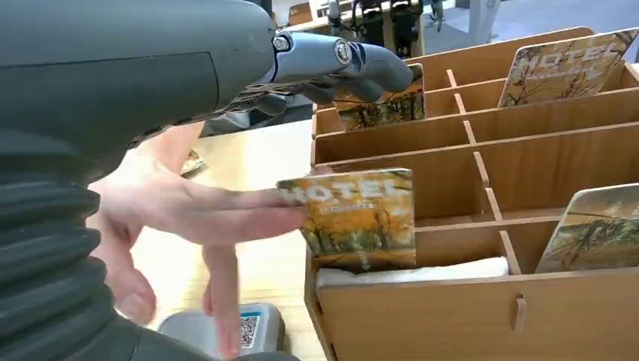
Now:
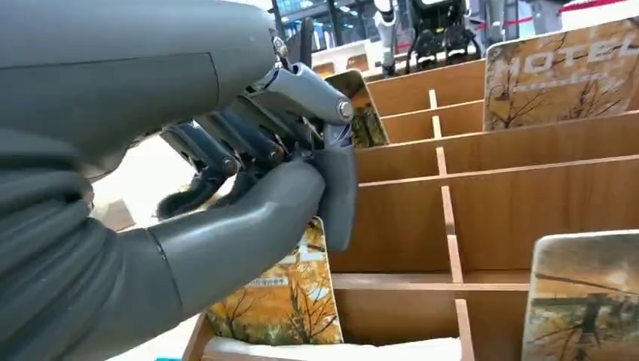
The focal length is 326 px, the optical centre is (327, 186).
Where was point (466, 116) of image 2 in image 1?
[481, 92]
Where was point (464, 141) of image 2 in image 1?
[484, 115]
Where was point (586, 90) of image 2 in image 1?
[576, 79]
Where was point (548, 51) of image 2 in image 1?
[559, 53]
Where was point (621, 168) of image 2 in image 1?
[597, 135]
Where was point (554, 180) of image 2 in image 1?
[553, 145]
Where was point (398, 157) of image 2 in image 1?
[431, 129]
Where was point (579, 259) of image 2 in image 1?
[594, 201]
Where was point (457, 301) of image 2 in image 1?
[500, 232]
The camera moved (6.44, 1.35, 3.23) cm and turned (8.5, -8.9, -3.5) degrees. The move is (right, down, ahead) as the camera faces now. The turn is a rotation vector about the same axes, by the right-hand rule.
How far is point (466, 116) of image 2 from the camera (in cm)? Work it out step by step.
In image 1: (481, 92)
Lens distortion: small
Without the rotation = (481, 92) rotated by (-8.5, 8.9, 3.5) degrees = (547, 148)
Parallax in x = 547 - 466 = 81 px
Pixels from centre = 547 - 327 = 220 px
Depth = (focal length · move right - pixels from centre · move ahead) / parallax = (326 · 6.44 - 220 · 3.23) / 81 = (2099.44 - 710.6) / 81 = 1388.84 / 81 = 17.1 cm
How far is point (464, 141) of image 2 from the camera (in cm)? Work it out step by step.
In image 1: (484, 115)
Lens distortion: small
Without the rotation = (484, 115) rotated by (-8.5, 8.9, 3.5) degrees = (551, 172)
Parallax in x = 551 - 464 = 87 px
Pixels from centre = 551 - 327 = 224 px
Depth = (focal length · move right - pixels from centre · move ahead) / parallax = (326 · 6.44 - 224 · 3.23) / 87 = (2099.44 - 723.52) / 87 = 1375.92 / 87 = 15.8 cm
